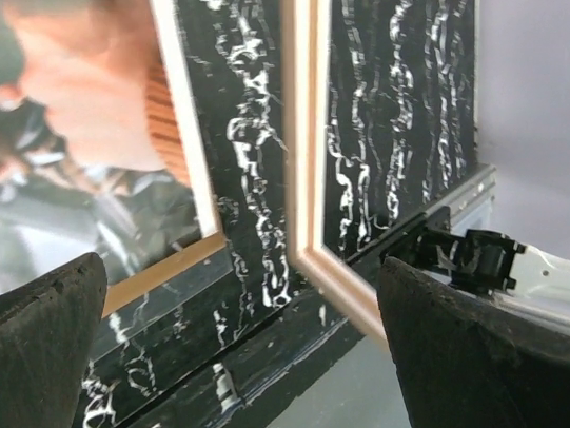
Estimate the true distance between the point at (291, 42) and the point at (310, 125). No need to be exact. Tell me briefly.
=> Around 50 millimeters.
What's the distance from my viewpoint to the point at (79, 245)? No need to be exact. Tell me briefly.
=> Maybe 317 millimeters.
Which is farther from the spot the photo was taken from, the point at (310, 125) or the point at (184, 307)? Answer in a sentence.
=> That's the point at (184, 307).
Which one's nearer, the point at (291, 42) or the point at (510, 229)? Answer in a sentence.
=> Pretty sure it's the point at (291, 42).
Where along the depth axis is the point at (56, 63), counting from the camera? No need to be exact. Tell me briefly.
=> Looks like 283 millimeters.
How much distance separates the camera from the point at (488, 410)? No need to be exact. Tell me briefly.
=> Maybe 84 millimeters.
